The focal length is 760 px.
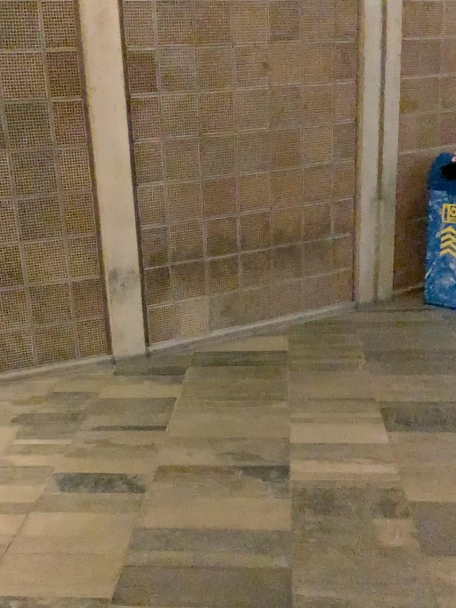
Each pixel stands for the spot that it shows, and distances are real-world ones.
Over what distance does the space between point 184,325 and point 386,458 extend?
6.32ft

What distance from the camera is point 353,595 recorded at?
2.45 metres

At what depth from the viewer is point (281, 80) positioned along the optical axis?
16.1 ft

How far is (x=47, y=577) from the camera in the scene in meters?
2.60

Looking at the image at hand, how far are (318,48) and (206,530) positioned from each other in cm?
333

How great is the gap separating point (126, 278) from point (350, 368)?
56.7 inches

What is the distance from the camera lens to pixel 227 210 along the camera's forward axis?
16.1ft

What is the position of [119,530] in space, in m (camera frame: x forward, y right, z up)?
(2.89, -0.42, -0.87)

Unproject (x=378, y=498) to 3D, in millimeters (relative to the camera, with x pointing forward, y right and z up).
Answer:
(3040, 601, -775)

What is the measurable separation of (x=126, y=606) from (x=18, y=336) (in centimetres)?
234

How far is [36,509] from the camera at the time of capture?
3052 mm

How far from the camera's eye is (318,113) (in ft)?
16.6

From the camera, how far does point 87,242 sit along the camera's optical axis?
4465 millimetres

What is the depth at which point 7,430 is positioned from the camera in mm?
3800

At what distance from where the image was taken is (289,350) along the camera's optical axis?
4722 mm

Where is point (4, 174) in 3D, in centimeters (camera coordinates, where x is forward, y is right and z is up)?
(420, -123, 72)

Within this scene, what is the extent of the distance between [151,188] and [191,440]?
1.69 meters

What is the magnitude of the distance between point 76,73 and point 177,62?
635 mm
